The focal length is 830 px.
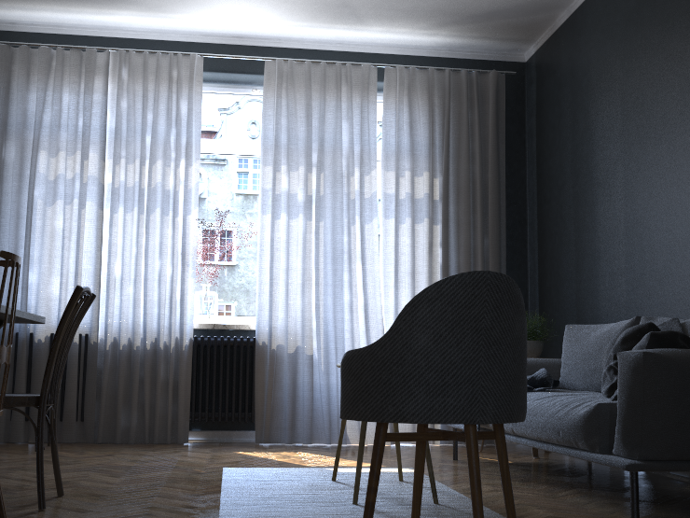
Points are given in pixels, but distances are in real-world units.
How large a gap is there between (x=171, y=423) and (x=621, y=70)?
3.66 meters

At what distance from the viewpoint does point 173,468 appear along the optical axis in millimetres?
4245

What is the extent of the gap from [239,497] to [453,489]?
96cm

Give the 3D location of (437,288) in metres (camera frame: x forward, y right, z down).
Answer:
(2.46, 0.28, 0.09)

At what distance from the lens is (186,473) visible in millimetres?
4024

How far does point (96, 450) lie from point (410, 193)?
2811 mm

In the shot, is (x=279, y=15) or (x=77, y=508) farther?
(x=279, y=15)

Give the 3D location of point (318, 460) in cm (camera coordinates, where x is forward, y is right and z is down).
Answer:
(471, -15, 115)

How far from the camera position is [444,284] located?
2.46 m

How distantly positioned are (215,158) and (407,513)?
3.97m

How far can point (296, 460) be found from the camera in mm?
4698

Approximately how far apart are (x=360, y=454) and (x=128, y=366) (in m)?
2.91

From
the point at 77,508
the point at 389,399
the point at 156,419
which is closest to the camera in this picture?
the point at 389,399

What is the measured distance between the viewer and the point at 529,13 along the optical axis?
5.80 metres

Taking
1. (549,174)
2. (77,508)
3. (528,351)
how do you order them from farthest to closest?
(549,174), (528,351), (77,508)

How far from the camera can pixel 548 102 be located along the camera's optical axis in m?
6.04

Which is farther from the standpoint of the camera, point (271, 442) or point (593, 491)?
point (271, 442)

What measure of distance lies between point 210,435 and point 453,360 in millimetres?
3732

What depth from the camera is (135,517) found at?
9.20ft

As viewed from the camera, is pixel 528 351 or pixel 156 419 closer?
pixel 528 351

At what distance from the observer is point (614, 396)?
10.1 feet

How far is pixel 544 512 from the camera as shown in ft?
9.98

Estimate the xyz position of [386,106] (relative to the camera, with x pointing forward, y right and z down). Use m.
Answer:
(6.17, 0.31, -1.13)
